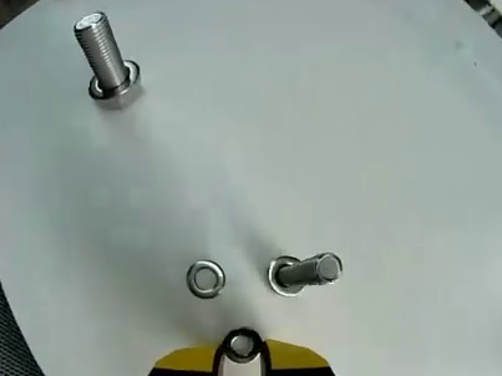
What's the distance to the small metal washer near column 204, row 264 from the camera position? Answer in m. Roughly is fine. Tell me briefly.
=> I'd say 0.13m.
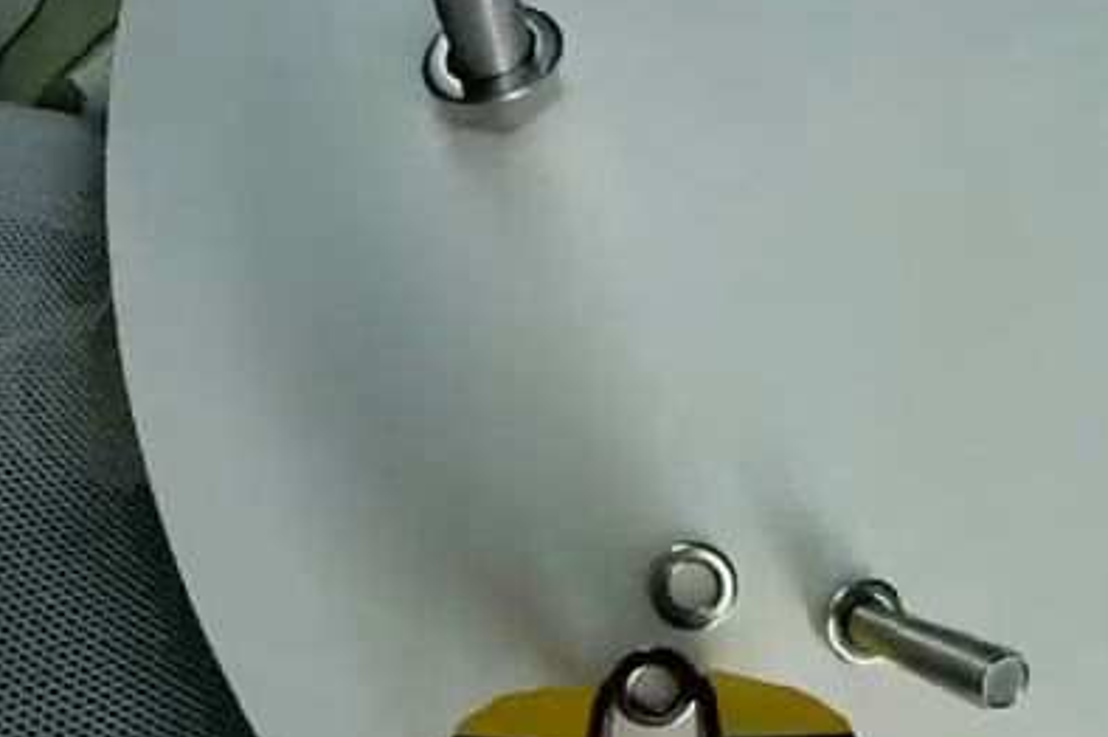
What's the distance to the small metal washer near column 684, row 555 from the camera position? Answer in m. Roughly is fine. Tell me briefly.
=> I'd say 0.13m.
